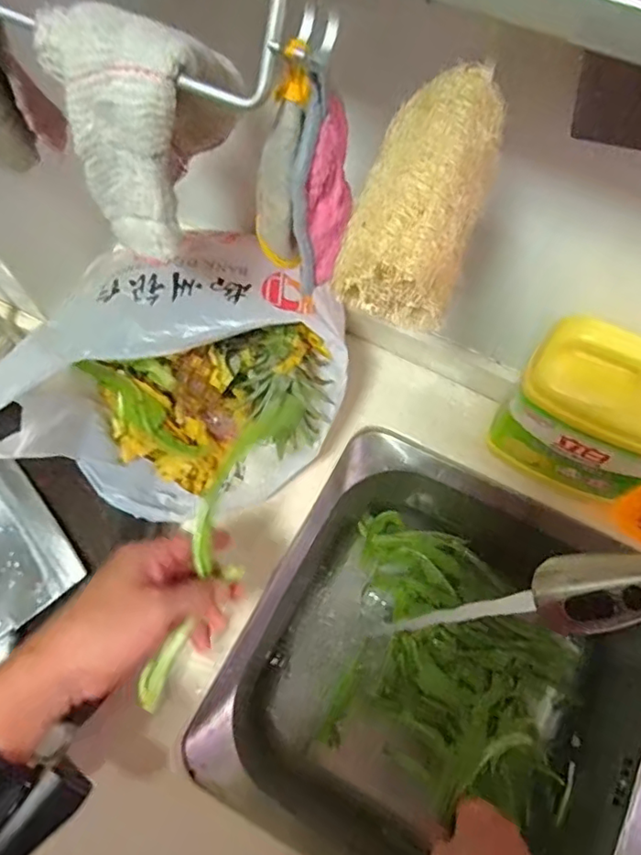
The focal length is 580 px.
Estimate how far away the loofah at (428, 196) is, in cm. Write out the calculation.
Edge pixels: (469, 62), (379, 318)
Physical size ≈ 11.6 cm
Size in pixels = √((469 − 379)² + (318 − 62)²) = 271 px
Distance from the camera = focal length × physical size ÷ size in pixels = 580 × 11.6 ÷ 271 = 24.8 cm
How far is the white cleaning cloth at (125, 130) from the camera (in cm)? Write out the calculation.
Edge pixels: (136, 14), (138, 255)
Physical size ≈ 13.8 cm
Size in pixels = √((138 − 136)² + (255 − 14)²) = 241 px
Distance from the camera = focal length × physical size ÷ size in pixels = 580 × 13.8 ÷ 241 = 33.2 cm
